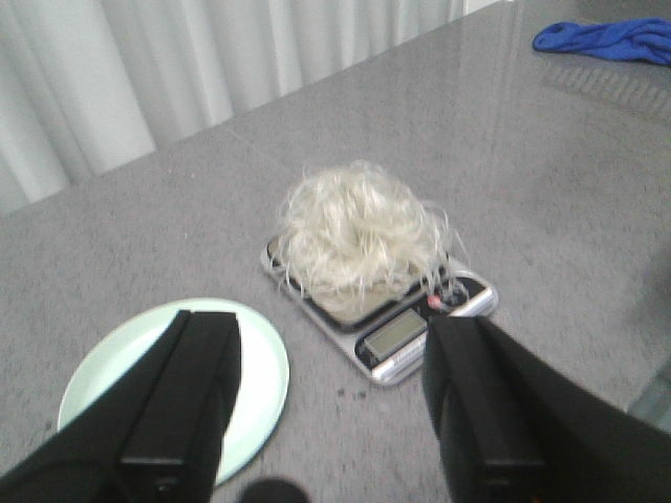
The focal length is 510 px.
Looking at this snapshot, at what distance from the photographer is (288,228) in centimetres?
46.7

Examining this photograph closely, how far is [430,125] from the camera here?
2.398 feet

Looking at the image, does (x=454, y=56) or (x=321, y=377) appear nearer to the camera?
(x=321, y=377)

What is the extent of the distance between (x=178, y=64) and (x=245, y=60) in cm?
10.4

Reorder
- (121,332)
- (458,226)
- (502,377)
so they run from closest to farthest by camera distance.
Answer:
(502,377)
(121,332)
(458,226)

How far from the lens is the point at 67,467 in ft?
0.22

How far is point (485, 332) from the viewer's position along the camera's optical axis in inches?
4.08

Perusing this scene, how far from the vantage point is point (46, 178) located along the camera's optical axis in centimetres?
67.1

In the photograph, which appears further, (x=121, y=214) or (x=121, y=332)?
(x=121, y=214)

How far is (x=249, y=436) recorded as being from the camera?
1.281 feet

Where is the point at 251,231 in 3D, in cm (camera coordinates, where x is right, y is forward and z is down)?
(-9.8, 58.9, 0.3)

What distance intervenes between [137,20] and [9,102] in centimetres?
18.4

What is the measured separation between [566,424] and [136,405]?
64 millimetres

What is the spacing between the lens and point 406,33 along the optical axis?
961 millimetres

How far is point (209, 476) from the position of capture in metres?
0.09

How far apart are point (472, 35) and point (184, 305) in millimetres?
746

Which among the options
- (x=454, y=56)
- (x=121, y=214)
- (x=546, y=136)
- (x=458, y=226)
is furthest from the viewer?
(x=454, y=56)

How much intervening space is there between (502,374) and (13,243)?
0.66 m

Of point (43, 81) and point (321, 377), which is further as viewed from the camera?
point (43, 81)

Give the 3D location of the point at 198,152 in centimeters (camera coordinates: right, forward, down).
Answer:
(-19.4, 72.7, -10.7)

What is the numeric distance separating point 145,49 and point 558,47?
0.65 metres

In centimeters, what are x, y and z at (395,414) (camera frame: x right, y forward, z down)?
(4.7, 40.9, 14.8)

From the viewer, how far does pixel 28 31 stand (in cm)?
59.9
